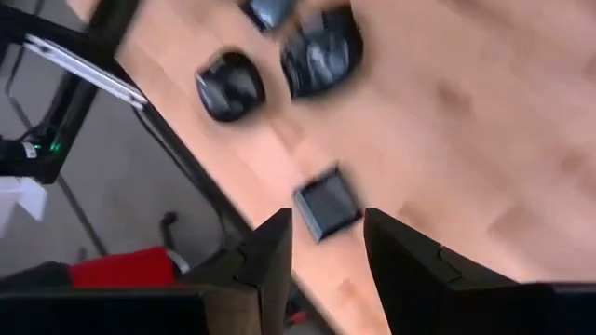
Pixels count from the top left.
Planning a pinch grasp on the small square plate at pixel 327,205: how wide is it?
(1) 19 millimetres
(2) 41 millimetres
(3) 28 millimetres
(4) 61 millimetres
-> 4
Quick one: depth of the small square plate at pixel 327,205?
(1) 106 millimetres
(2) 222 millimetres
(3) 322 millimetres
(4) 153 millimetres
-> 3
